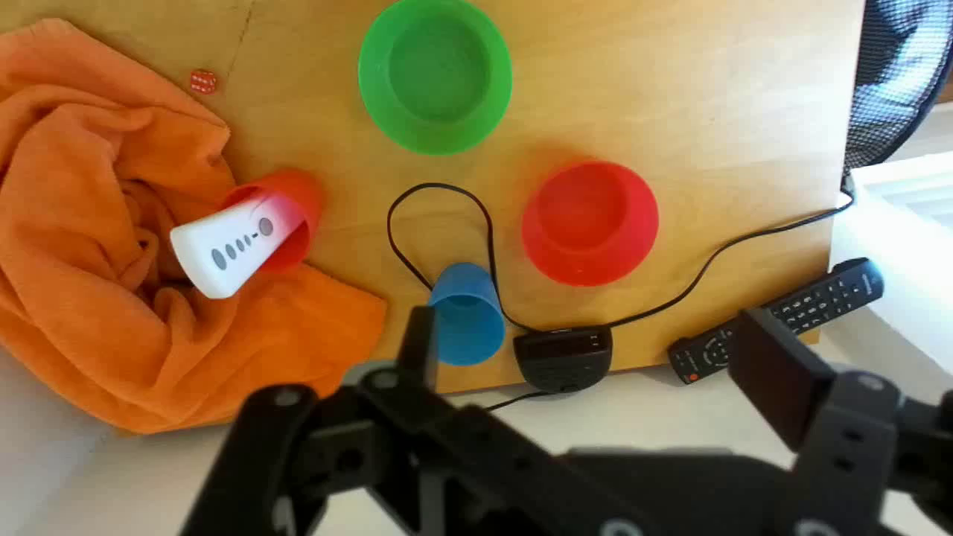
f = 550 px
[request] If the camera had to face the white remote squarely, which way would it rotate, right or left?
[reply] left
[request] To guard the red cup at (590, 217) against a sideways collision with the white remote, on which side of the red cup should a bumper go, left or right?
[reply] left
